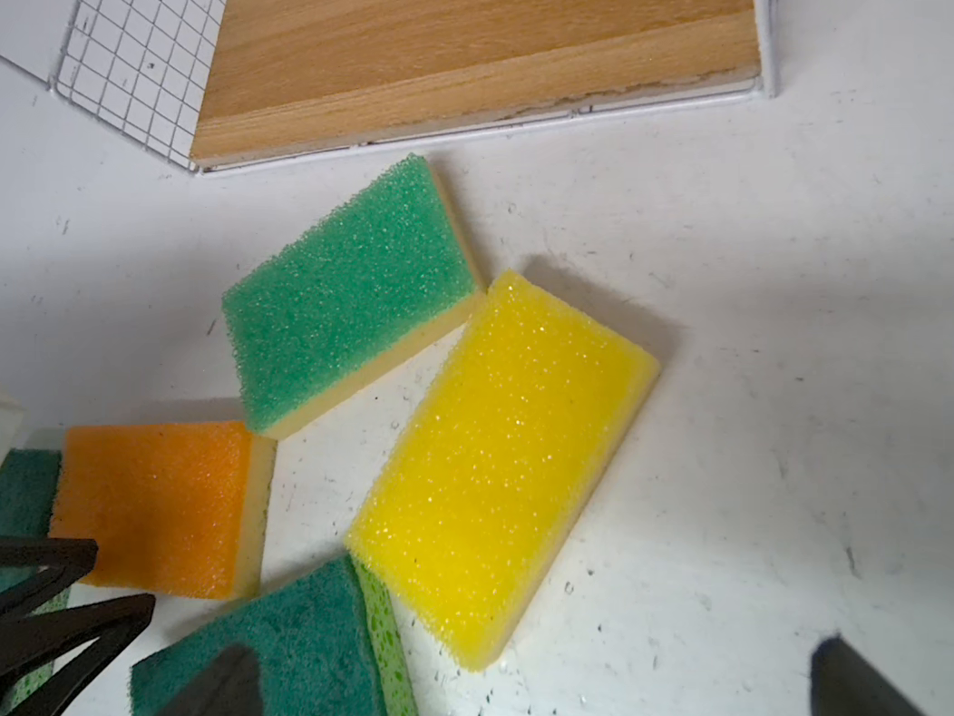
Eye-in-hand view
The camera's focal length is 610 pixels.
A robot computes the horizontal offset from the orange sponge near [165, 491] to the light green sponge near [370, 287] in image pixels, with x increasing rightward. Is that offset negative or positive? positive
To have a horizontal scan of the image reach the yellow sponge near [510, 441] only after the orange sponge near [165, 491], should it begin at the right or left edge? left
